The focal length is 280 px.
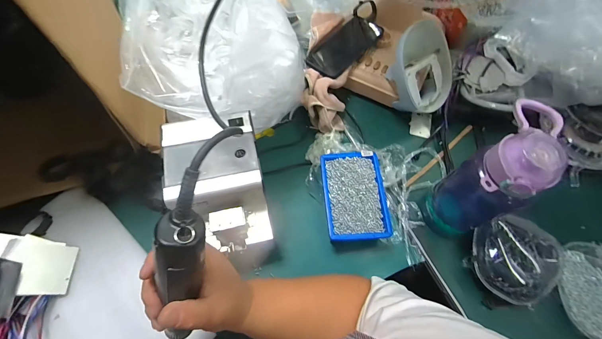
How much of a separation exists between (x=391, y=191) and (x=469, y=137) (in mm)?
218

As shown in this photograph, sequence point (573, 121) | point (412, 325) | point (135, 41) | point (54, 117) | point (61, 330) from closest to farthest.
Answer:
point (412, 325)
point (135, 41)
point (61, 330)
point (573, 121)
point (54, 117)

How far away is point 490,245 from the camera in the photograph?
46.6cm

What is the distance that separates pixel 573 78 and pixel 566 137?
4.63 inches

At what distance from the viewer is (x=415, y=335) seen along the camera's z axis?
26.1 centimetres

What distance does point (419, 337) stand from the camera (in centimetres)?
25.7

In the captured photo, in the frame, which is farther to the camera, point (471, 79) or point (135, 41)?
point (471, 79)

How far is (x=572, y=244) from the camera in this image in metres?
0.459

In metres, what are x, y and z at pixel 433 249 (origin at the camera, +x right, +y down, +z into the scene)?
(0.222, 0.133, 0.476)

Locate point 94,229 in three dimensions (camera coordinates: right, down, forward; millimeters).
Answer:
(-342, 100, 470)

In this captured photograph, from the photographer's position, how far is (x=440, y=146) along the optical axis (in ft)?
1.860

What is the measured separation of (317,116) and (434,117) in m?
0.250

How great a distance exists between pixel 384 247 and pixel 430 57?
367mm

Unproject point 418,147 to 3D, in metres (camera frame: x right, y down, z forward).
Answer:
(0.237, -0.044, 0.574)

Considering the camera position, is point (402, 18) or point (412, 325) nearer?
point (412, 325)

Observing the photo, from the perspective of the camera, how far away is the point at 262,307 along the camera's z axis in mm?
322

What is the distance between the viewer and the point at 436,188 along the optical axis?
1.672ft

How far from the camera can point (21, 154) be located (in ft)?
1.817

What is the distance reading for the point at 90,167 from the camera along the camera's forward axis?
467 mm

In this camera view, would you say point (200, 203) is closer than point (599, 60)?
Yes

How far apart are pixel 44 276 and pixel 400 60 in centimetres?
65.6

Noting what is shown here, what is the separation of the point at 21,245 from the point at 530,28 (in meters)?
0.949

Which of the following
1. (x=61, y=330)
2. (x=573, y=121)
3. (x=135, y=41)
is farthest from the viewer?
(x=573, y=121)
